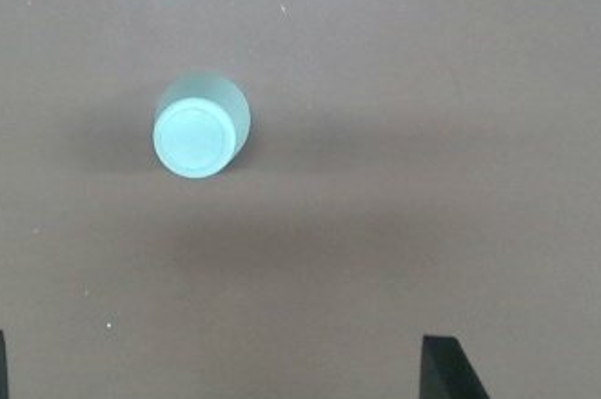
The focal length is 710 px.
The lateral offset of the light blue cup near x=204, y=113 from the gripper fingertips is 0.029 m to the left.
In the wrist camera frame, the gripper points at the light blue cup near x=204, y=113 by going up.
